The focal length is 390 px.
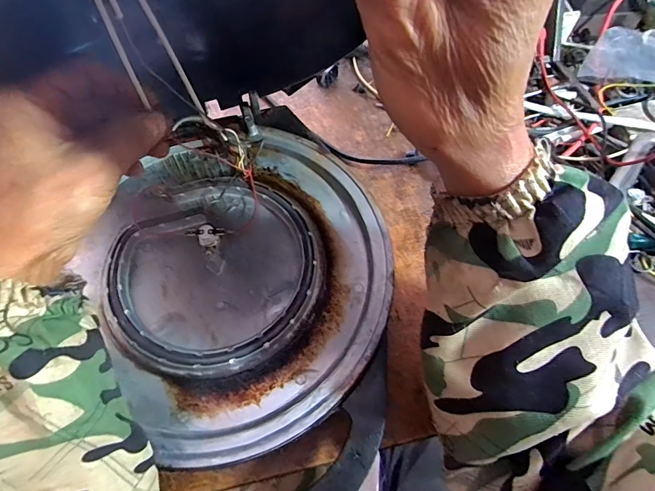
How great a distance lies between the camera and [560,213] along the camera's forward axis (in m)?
0.171

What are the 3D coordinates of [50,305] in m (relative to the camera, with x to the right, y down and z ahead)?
(-0.152, 0.033, 0.214)

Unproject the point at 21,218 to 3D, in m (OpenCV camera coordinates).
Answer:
(-0.155, -0.014, 0.198)

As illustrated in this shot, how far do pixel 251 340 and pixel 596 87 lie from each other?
54.0 centimetres

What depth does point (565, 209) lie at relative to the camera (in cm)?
17.1

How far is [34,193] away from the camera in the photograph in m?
0.199

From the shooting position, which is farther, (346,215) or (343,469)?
(346,215)

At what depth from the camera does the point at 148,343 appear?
0.311 m

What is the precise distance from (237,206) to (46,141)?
0.182m

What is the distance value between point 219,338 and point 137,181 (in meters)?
0.183

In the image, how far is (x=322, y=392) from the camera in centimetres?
29.3

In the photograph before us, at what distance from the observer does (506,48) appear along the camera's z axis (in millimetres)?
124

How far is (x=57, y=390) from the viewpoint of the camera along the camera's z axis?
0.654 feet

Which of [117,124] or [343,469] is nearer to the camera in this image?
[117,124]

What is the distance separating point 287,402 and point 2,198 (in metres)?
0.219

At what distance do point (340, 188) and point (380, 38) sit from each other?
9.74 inches

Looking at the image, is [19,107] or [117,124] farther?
[117,124]

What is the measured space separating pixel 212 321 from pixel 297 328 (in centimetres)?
7.2

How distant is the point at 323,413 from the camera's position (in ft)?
0.933

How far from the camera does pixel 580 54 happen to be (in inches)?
21.81

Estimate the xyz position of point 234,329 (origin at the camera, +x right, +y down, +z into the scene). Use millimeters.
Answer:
(-77, 70, 326)

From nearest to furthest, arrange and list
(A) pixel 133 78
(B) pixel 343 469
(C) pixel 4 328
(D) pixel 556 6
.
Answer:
(C) pixel 4 328, (A) pixel 133 78, (B) pixel 343 469, (D) pixel 556 6

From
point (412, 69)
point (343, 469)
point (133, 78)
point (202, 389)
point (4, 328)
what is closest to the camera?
point (412, 69)
